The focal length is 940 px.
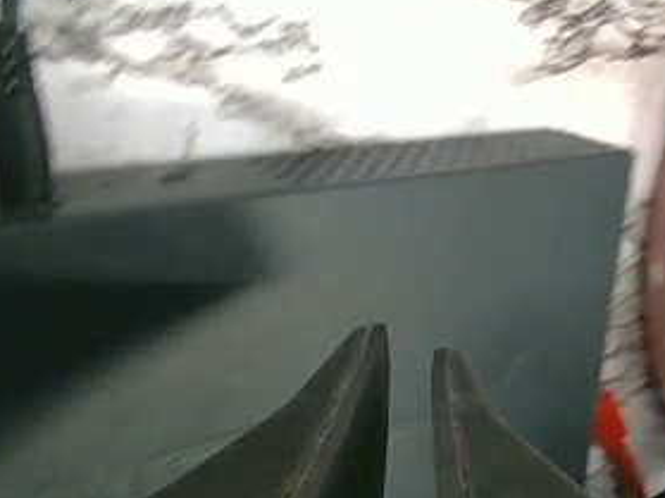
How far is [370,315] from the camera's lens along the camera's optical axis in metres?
0.177

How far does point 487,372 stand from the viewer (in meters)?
0.200

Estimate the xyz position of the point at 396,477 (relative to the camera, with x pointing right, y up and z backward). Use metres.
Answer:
(0.014, -0.048, -0.195)

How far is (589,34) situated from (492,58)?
0.105ft

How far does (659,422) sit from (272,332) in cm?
17.6

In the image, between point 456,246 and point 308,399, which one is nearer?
point 308,399

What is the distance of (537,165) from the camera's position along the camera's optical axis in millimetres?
190

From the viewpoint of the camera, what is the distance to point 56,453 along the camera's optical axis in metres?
0.150

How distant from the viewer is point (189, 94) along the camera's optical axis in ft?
0.564

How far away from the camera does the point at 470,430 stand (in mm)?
102

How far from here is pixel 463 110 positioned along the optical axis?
0.208 m

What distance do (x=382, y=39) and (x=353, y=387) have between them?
9.0 centimetres

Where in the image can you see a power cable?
(20,129)

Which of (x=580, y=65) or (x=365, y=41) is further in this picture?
(x=580, y=65)

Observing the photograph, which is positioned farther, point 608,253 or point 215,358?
point 608,253

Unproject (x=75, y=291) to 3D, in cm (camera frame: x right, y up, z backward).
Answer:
(-3.8, -0.6, -14.3)

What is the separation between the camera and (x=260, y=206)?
15.7 centimetres

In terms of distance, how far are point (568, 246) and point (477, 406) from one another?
0.100 meters
